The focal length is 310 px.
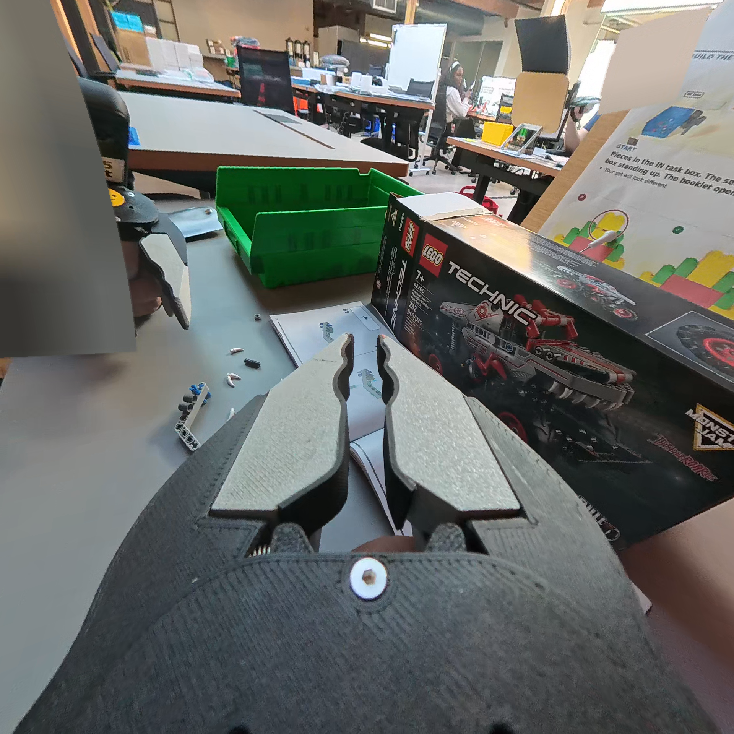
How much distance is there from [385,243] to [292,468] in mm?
334

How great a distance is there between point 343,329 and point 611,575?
33.5 centimetres

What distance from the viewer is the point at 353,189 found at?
587 millimetres

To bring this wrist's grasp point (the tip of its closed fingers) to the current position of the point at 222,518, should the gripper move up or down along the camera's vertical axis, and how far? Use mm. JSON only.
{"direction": "down", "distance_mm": 45}

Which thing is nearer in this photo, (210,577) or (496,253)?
(210,577)

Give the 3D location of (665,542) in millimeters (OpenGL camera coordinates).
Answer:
(223, -131, -230)

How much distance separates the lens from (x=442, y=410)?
9.1cm

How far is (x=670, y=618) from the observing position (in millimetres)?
195

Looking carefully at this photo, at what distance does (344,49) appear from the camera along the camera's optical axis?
499.9 centimetres

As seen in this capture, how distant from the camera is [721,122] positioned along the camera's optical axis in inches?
9.83

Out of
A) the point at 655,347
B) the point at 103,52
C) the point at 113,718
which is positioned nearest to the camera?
the point at 113,718

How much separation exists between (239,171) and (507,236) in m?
0.429

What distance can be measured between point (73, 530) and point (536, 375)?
32.3 cm

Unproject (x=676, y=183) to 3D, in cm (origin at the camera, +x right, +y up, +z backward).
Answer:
(26.5, 15.7, -26.4)

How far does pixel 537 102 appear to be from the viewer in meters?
1.620

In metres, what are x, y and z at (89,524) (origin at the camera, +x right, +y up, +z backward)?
(-0.177, -0.100, -0.196)

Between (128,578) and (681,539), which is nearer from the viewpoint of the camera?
(128,578)

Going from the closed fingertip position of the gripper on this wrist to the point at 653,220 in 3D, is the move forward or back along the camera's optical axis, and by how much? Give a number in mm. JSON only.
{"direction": "forward", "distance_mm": 119}

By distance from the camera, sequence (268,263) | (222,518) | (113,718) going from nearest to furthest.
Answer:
(113,718) → (222,518) → (268,263)

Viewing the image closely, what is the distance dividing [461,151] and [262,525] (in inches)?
100.03

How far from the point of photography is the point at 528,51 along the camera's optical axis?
4.973 feet

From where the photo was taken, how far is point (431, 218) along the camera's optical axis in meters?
0.281

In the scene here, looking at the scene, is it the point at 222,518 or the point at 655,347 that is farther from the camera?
the point at 655,347

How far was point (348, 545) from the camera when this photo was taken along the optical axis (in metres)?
0.204

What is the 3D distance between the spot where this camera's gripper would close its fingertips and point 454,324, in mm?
152

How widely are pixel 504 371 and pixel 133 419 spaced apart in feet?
1.006

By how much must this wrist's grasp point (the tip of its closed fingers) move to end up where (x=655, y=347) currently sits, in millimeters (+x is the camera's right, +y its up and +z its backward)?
(153, -4, -10)
